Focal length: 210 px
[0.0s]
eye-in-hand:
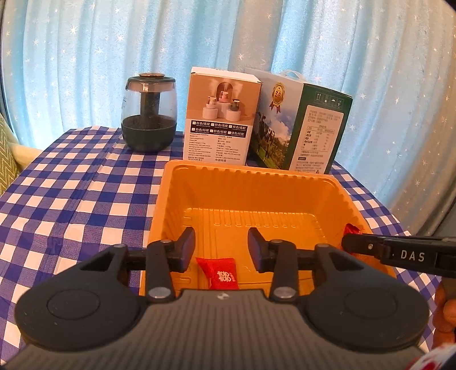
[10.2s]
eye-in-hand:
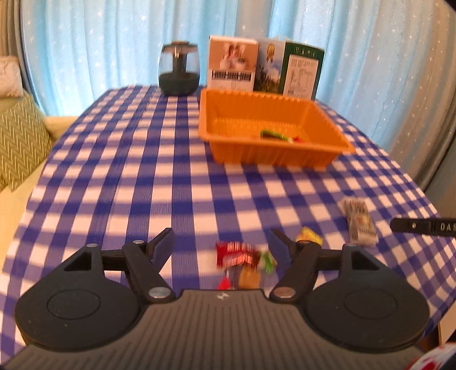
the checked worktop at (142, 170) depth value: 32.4 cm
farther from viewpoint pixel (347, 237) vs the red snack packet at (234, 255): pixel (347, 237)
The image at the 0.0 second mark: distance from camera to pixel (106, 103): 68.9 cm
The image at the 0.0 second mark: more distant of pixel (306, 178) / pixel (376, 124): pixel (376, 124)
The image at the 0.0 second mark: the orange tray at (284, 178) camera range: 30.7 cm
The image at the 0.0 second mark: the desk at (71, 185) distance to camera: 30.5 cm
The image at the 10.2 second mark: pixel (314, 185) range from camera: 33.3 cm
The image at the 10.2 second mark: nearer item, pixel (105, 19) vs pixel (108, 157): pixel (108, 157)
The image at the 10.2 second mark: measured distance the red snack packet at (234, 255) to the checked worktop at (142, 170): 20.2 cm
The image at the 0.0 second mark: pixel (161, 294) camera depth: 5.9 cm
